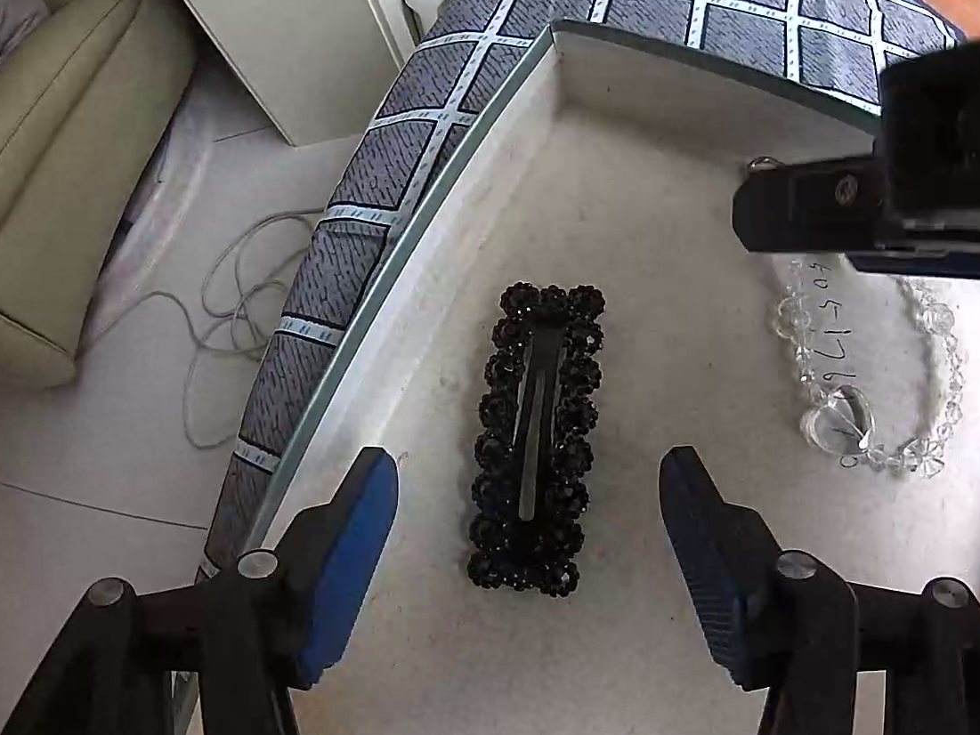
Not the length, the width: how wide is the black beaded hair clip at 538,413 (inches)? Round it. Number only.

1

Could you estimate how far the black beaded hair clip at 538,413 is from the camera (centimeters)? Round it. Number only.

13

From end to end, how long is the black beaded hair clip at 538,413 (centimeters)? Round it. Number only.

8

